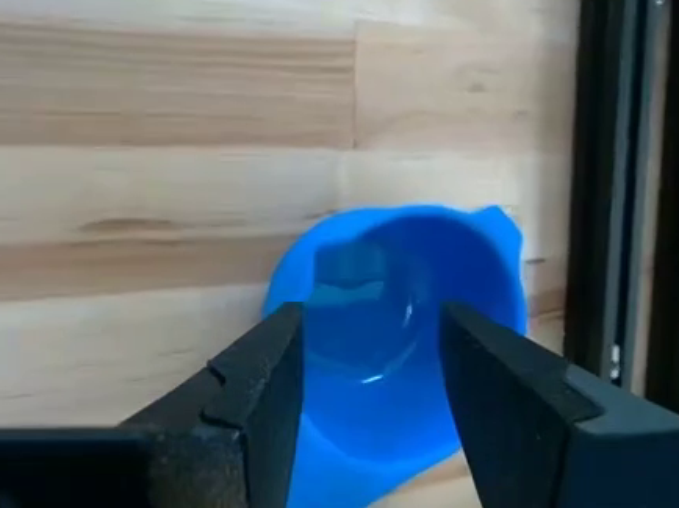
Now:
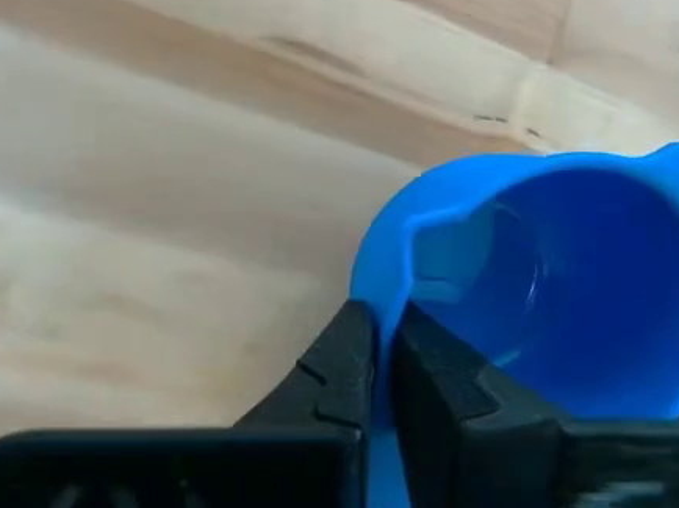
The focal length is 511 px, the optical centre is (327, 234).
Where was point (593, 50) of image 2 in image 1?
[392, 120]
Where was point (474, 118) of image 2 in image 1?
[304, 219]
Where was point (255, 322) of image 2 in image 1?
hidden
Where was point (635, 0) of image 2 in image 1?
[414, 64]
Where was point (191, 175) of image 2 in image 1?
[55, 374]
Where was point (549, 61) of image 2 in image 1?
[355, 145]
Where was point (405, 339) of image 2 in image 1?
on the gripper
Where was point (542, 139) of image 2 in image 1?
hidden
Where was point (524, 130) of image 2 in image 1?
hidden
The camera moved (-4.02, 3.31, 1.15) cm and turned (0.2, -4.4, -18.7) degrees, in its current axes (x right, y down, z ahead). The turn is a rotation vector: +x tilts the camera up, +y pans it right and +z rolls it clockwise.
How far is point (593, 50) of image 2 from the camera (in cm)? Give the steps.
Same point in image 1: (392, 120)
Lens distortion: small
Without the rotation = (392, 120) rotated by (-0.2, 4.4, 18.7) degrees = (465, 154)
Parallax in x = 465 - 593 = -128 px
Pixels from centre = 465 - 327 = 138 px
Depth = (focal length * move right - pixels from centre * move ahead) / parallax = (511 * (-4.02) - 138 * 1.15) / (-128) = (-2054.22 - 158.7) / (-128) = -2212.92 / (-128) = 17.3 cm
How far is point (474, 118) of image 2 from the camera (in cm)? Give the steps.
Same point in image 1: (304, 219)
Lens distortion: small
Without the rotation = (304, 219) rotated by (-0.2, 4.4, 18.7) degrees = (348, 221)
Parallax in x = 348 - 474 = -126 px
Pixels from centre = 348 - 327 = 21 px
Depth = (focal length * move right - pixels from centre * move ahead) / parallax = (511 * (-4.02) - 21 * 1.15) / (-126) = (-2054.22 - 24.15) / (-126) = -2078.37 / (-126) = 16.5 cm
